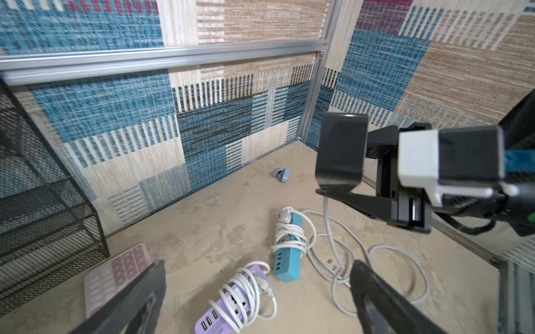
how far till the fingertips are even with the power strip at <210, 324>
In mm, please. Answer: It's 101 millimeters.
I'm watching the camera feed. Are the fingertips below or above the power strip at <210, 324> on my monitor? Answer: The fingertips appear above the power strip at <210, 324> in the picture.
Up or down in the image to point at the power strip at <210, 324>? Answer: Camera frame says down.
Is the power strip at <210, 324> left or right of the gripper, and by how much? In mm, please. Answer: Probably 79 millimeters to the left.
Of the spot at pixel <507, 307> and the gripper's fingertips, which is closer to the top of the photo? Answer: The gripper's fingertips are nearer the top of the photo than the spot at pixel <507, 307>.
